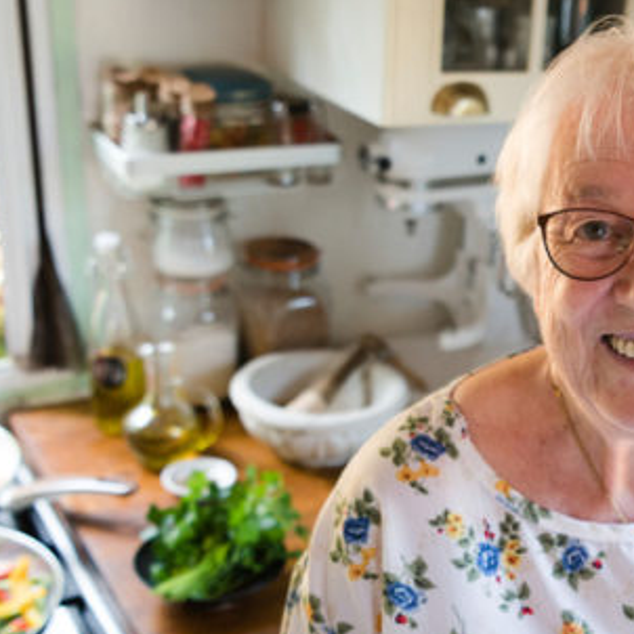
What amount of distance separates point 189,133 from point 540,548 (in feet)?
2.97

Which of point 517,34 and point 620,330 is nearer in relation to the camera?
point 620,330

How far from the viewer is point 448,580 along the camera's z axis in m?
0.85

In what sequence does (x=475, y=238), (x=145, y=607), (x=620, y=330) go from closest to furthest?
1. (x=620, y=330)
2. (x=145, y=607)
3. (x=475, y=238)

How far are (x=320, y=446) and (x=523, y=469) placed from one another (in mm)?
693

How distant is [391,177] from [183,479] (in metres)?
0.54

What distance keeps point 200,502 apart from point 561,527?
59 cm

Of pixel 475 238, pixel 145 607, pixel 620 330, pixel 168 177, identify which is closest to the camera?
pixel 620 330

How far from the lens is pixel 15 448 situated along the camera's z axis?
159 cm

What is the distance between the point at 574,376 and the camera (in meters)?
0.84

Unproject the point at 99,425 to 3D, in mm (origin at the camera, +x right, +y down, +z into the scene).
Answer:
(-347, 173, 1728)

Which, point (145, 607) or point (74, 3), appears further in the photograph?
point (74, 3)

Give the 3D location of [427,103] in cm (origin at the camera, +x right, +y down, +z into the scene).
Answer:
(15, -28, 147)

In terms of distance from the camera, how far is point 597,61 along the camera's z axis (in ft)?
2.78

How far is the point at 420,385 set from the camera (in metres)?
1.76

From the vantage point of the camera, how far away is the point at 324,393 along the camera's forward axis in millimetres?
1654

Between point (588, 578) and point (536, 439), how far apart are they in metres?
0.12

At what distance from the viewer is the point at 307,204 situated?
6.20ft

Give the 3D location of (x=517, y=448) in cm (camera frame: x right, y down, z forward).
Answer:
(17, 11, 90)

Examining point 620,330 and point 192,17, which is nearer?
point 620,330

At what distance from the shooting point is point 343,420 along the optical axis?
1534mm

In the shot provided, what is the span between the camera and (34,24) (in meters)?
1.63

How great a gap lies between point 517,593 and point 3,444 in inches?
38.1
